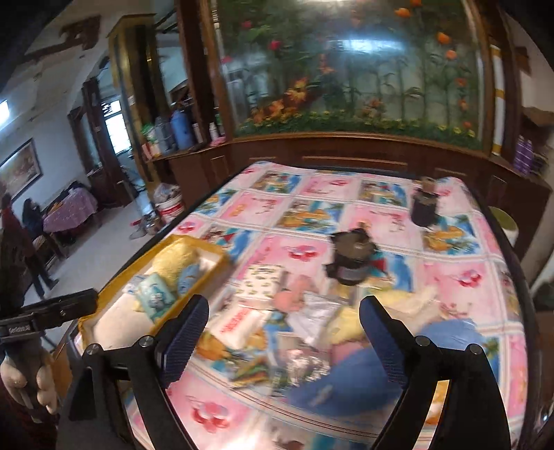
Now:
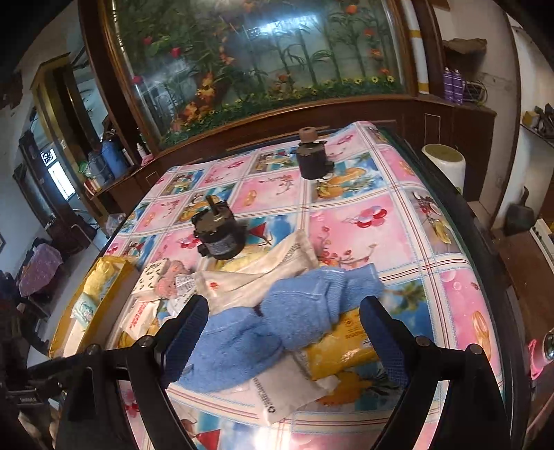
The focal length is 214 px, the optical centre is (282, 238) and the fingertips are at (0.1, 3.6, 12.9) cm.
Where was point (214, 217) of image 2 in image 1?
[355, 243]
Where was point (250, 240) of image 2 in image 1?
[372, 272]
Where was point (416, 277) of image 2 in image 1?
[496, 335]
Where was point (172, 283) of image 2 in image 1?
[298, 298]
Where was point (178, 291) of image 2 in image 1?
[305, 309]
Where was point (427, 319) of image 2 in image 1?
[497, 366]
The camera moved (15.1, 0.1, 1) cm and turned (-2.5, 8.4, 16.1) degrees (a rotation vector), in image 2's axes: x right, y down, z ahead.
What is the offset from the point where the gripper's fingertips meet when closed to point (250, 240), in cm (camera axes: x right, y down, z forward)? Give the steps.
Match in image 1: (372, 272)
Lens distortion: too large to triangulate
Depth ≈ 31.8 cm
Right of the camera = (x − centre x) × depth / focal length = (250 − 282) × 31.8 / 214 = -4.8 cm
Down from the camera = (y − centre y) × depth / focal length = (240 − 238) × 31.8 / 214 = 0.3 cm
From the fingertips = (right, down, depth) − fingertips = (-4.8, 0.3, 31.8) − (0.1, 3.6, 12.9) = (-4.9, -3.3, 18.9) cm
Between the fingers? no
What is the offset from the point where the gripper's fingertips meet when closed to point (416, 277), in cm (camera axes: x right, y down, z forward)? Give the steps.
Match in image 1: (496, 335)
Lens distortion: too large to triangulate
Depth ≈ 19.0 cm
Right of the camera ≈ 14.0 cm
Down from the camera ≈ 4.1 cm
From the fingertips = (right, down, depth) − fingertips = (14.0, 4.1, 19.0) − (0.1, 3.6, 12.9) = (13.9, 0.5, 6.1) cm
Between the fingers? no
